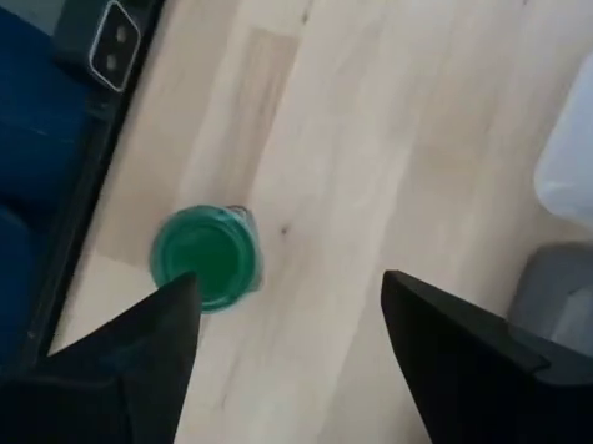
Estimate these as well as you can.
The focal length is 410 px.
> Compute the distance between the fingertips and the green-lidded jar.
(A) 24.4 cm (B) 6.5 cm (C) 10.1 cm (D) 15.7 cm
B
